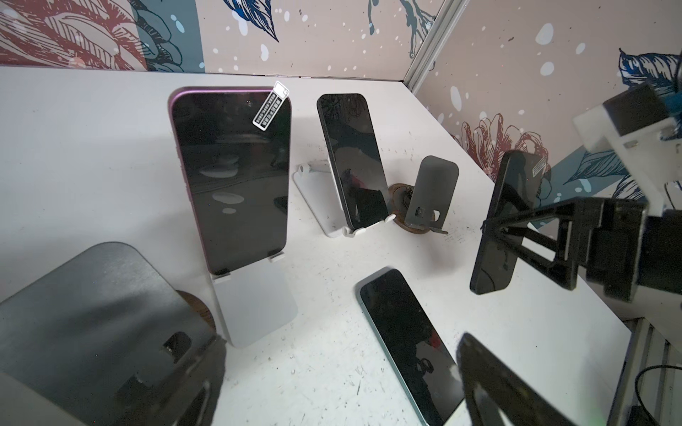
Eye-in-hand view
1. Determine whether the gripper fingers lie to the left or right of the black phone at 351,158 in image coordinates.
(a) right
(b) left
(b) left
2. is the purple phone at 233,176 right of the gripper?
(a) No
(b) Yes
(a) No
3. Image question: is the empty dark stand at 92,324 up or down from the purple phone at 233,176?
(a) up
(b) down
(b) down
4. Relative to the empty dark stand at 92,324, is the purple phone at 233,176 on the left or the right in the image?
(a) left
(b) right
(b) right
